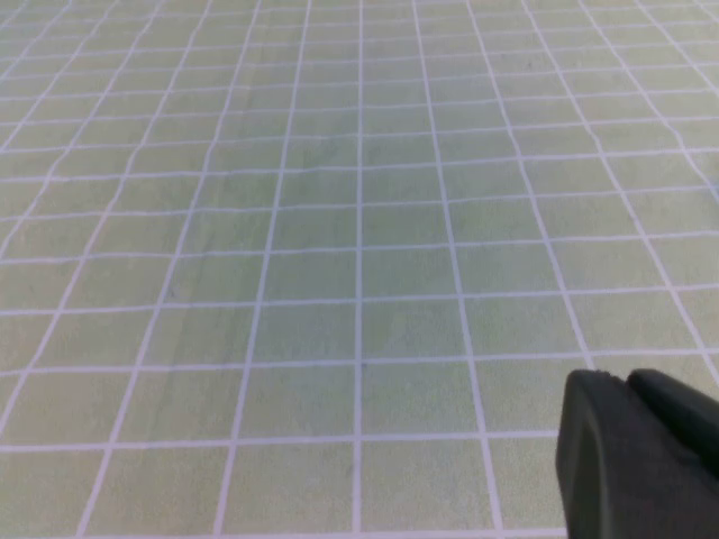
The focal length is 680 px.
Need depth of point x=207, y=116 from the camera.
Approximately 497 mm.
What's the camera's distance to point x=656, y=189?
Approximately 387 mm.
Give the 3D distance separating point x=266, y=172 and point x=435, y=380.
Approximately 201 mm.
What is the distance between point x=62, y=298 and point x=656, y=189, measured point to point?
Approximately 328 mm.
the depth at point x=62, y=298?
Approximately 349 mm.
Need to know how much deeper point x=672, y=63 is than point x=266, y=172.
Approximately 84 mm.
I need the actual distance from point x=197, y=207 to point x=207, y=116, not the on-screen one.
Approximately 120 mm.
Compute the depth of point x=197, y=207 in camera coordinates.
Approximately 405 mm.
